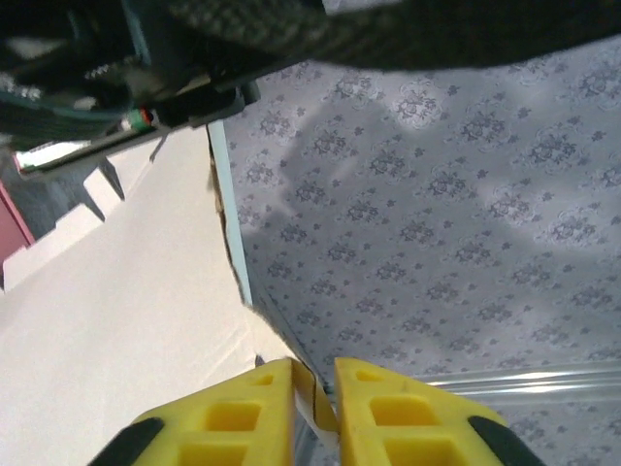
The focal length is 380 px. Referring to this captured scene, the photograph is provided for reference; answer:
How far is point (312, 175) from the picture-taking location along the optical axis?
0.58 metres

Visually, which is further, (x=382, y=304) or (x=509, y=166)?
(x=382, y=304)

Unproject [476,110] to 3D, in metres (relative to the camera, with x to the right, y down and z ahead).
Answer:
(0.204, -0.152, 0.466)

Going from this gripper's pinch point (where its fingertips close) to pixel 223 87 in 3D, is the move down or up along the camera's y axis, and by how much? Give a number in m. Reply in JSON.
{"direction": "up", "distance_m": 0.075}

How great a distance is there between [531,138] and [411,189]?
0.16m

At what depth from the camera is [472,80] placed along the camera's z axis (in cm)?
45.1

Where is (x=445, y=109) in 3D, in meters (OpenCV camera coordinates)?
(0.169, -0.157, 0.476)

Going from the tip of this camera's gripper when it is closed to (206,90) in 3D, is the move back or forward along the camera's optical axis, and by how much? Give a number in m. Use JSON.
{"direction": "forward", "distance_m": 0.021}

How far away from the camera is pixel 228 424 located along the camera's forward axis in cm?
7.3

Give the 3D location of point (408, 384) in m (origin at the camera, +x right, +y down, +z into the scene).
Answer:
(0.019, 0.031, 0.076)

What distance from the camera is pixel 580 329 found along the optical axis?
0.57 metres

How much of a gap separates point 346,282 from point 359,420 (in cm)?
60.2

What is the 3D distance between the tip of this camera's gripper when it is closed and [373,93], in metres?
0.46

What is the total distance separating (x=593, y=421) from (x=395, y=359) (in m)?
0.30

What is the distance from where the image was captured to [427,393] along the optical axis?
7.2 cm

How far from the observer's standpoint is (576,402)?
0.57 metres

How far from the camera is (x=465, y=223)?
1.779 feet

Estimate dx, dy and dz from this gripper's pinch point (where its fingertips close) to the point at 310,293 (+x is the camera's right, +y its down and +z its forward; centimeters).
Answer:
(-0.4, 7.5, 60.6)

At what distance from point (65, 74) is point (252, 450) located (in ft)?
0.25

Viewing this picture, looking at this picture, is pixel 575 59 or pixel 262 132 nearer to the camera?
pixel 575 59

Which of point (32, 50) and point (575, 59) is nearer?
point (32, 50)

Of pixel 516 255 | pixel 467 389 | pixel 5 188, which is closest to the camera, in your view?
pixel 5 188

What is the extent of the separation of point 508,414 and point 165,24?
0.72m

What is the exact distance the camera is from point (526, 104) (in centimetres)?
44.6

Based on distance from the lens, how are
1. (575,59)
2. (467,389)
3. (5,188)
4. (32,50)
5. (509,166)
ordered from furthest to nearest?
(467,389), (509,166), (575,59), (5,188), (32,50)

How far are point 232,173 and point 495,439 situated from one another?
601mm

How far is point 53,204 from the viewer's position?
1.382ft
